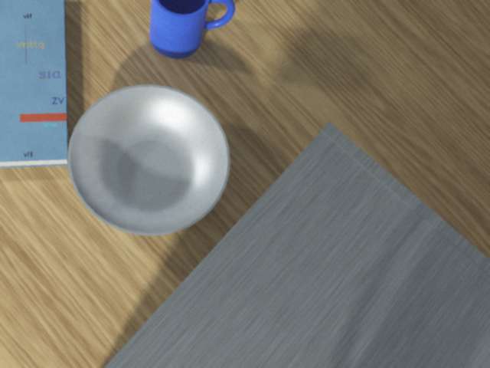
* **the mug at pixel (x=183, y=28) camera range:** 80 cm.
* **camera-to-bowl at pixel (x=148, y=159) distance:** 82 cm.
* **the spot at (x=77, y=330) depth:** 75 cm.
